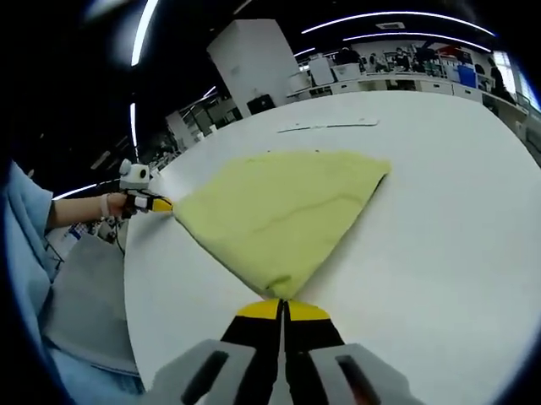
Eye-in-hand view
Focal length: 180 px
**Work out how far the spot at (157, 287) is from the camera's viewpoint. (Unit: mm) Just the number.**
192

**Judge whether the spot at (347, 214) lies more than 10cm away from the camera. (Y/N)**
Y

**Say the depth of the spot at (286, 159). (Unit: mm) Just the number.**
302

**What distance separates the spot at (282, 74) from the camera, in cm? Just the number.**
226.6

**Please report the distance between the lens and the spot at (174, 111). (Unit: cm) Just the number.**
420.1

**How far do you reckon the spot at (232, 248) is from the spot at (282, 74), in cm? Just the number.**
315.0

